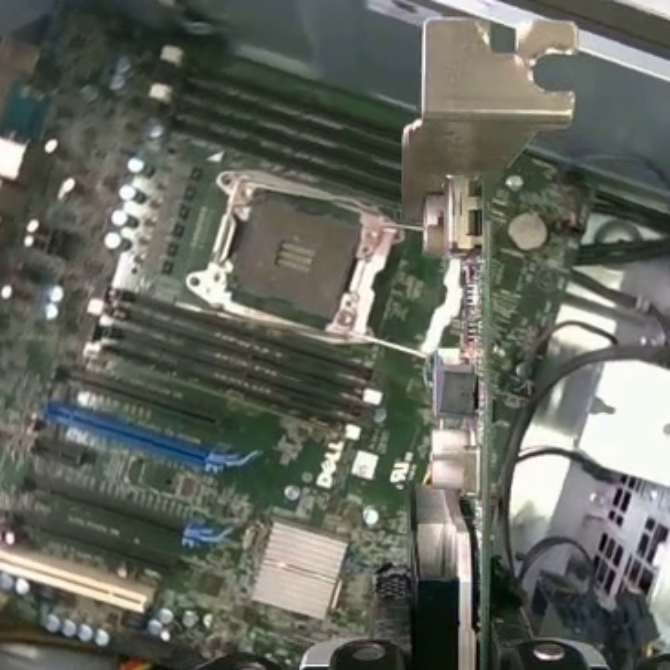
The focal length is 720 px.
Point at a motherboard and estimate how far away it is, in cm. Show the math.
Pixel: (207, 298)
Edges: (125, 652), (273, 68)
Size in the image = √((273 - 125)² + (652 - 68)²) = 602 px
True size ≈ 31.6 cm
Depth = focal length × true size / size in the image = 720 × 31.6 / 602 = 37.8 cm
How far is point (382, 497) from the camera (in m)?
0.39
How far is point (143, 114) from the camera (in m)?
0.38
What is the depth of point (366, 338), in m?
0.38
